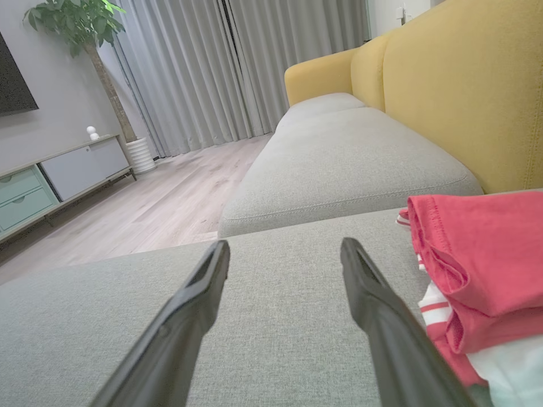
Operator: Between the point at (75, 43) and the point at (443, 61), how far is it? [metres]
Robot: about 3.53 m
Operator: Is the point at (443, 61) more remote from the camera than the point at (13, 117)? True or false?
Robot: false
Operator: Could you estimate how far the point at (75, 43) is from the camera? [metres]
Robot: about 2.93 m
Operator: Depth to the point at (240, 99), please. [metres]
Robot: about 3.63 m
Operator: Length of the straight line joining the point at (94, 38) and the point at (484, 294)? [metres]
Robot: about 3.76 m
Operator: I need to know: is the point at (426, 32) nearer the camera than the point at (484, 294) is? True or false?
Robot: false
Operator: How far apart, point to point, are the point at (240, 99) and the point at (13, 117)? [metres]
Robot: about 2.24 m
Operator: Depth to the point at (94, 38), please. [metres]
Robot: about 2.92 m
